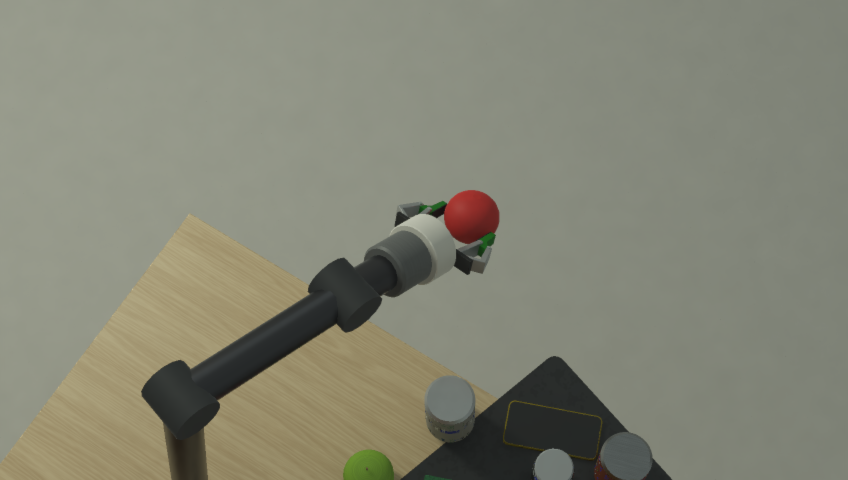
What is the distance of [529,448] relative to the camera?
7.021 ft

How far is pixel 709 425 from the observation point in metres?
2.912

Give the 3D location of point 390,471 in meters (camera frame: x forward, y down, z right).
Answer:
(2.085, 0.337, -0.049)

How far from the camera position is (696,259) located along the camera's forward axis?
3.050 metres

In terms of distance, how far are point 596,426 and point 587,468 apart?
64 mm

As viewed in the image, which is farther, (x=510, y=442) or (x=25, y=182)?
(x=25, y=182)

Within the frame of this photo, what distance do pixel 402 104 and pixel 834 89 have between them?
966 mm

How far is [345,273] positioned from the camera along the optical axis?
1712mm

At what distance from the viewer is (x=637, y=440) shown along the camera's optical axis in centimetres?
203.5

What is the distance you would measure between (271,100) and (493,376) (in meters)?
0.813

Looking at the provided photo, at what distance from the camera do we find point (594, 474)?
6.956ft

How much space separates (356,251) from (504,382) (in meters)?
0.429

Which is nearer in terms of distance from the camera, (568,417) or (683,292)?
(568,417)

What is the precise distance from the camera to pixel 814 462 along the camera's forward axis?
9.442 ft

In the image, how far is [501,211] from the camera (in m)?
3.104

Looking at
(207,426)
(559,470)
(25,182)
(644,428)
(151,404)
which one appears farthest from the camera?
(25,182)

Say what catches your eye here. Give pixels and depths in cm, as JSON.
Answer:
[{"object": "phone", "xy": [552, 430], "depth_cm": 214.8}]

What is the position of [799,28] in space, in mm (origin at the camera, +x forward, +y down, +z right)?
(3259, -482, 855)
